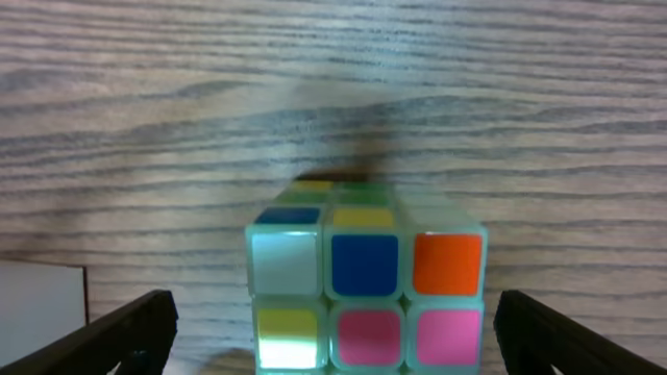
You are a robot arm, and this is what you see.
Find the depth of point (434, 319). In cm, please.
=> 8.0
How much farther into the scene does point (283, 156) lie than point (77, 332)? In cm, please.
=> 6.4
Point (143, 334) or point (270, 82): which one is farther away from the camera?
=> point (270, 82)
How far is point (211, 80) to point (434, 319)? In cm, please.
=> 11.1
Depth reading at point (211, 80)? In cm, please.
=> 12.8
